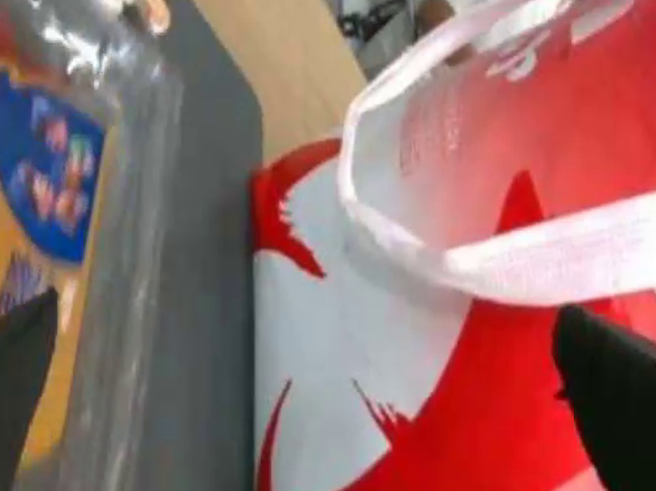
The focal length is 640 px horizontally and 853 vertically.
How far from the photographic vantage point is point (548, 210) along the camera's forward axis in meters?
0.265

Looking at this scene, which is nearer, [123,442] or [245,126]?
[123,442]

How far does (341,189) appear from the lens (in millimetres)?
296

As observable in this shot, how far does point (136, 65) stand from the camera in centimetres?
37.4

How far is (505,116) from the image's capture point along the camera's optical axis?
0.996 feet

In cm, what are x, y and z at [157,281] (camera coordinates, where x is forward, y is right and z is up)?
(33.5, -9.2, -1.5)

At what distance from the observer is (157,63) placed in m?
0.396

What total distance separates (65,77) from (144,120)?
0.059 metres

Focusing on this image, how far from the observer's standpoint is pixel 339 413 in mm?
312

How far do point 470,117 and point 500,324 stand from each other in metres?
0.088

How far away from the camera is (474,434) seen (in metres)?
0.266

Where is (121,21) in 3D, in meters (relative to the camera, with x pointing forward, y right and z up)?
(0.371, -0.121, 0.098)

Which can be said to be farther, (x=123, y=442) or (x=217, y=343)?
(x=217, y=343)

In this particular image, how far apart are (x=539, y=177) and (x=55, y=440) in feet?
0.705

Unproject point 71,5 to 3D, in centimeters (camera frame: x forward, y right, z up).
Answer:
(33.3, -13.7, 9.5)

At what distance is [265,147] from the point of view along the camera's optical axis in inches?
20.20

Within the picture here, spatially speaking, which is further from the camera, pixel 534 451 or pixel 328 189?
pixel 328 189

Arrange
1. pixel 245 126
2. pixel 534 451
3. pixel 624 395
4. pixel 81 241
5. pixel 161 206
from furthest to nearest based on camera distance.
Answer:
pixel 245 126 > pixel 161 206 > pixel 81 241 > pixel 534 451 > pixel 624 395

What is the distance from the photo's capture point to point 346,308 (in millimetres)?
331

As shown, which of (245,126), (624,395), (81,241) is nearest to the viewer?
(624,395)

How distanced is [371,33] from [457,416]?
1921 mm
